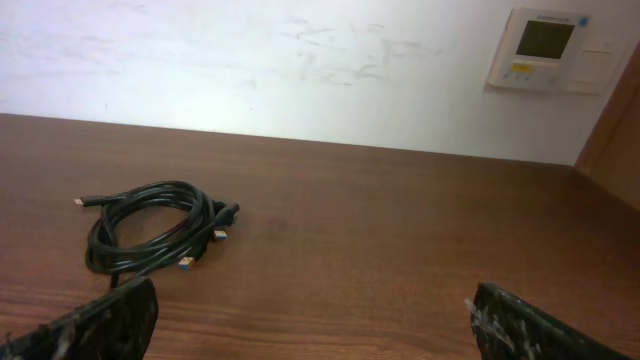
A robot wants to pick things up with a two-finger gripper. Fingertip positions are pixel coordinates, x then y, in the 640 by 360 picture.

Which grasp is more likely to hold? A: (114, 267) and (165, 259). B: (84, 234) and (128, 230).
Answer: B

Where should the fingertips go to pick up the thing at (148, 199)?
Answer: [[173, 218], [242, 208]]

